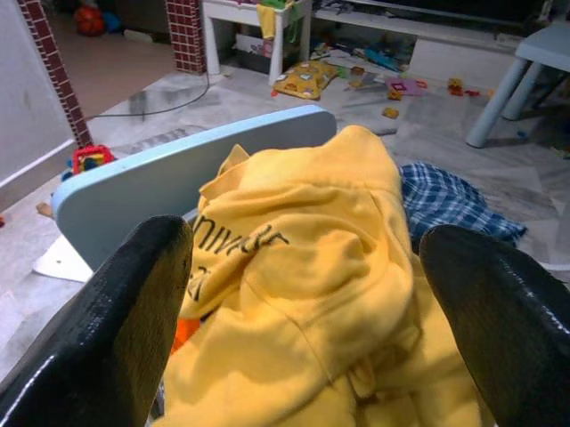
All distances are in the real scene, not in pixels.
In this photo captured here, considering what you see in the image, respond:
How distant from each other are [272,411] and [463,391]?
123mm

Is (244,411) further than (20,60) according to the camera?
No

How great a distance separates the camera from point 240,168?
1.164 ft

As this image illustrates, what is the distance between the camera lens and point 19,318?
0.89 meters

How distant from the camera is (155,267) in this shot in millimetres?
73

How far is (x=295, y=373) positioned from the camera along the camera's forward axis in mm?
196

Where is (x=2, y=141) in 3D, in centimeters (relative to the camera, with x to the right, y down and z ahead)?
(-85.3, -22.3, 107.7)

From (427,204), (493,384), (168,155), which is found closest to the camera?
(493,384)

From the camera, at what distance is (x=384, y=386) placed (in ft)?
0.71

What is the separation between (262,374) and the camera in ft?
0.67

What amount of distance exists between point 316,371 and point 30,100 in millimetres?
1300

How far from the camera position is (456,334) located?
8.9 centimetres

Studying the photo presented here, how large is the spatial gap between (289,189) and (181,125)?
134.0cm

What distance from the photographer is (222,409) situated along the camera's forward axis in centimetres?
20.8

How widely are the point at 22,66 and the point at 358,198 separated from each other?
124.2 cm

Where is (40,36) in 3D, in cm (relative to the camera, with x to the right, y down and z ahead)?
(-73.6, -54.1, 107.3)

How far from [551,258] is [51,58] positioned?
1697 mm

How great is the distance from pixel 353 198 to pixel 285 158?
0.09 m

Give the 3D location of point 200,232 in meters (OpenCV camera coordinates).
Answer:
(-0.067, 0.013, 0.283)

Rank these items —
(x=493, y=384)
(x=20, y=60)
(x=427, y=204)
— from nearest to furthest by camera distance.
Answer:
(x=493, y=384) < (x=427, y=204) < (x=20, y=60)

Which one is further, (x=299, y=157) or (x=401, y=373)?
(x=299, y=157)

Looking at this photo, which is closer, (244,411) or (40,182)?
(244,411)

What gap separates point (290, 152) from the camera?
1.068ft
